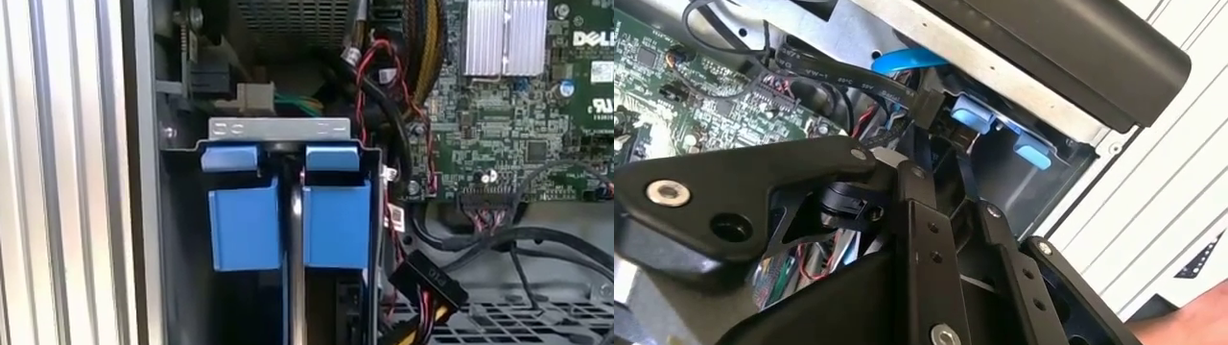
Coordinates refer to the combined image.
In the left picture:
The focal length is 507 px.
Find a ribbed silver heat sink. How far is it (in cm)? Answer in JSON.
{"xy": [503, 33], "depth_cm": 27.7}
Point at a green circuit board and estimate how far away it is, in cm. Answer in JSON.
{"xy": [573, 129], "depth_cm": 29.1}
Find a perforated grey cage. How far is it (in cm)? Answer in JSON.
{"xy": [548, 325], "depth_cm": 26.2}
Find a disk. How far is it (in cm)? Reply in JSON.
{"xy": [339, 223], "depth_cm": 16.1}
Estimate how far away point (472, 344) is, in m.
0.236
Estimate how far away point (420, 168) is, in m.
0.293
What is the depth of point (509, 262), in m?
0.308
